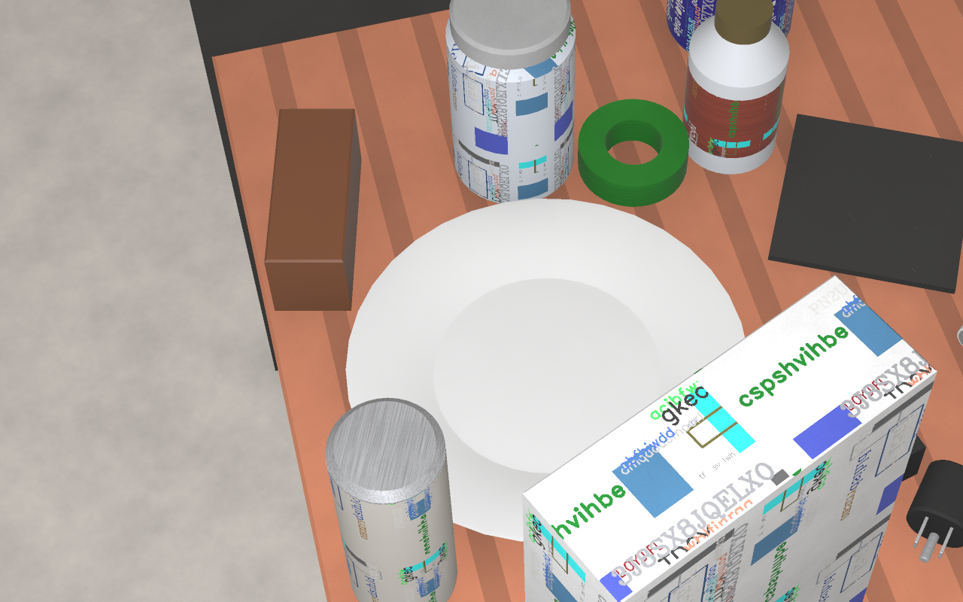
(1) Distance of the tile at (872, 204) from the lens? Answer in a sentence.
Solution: The camera sees the tile at (872, 204) at a depth of 106.2 centimetres.
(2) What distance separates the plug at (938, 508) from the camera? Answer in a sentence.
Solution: In this image, the depth of the plug at (938, 508) is roughly 93.0 centimetres.
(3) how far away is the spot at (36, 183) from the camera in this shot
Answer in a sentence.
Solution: Relative to the camera, the spot at (36, 183) sits at a depth of 211.0 centimetres.
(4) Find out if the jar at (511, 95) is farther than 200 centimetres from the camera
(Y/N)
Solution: N
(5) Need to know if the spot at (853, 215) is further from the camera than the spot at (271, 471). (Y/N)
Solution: N
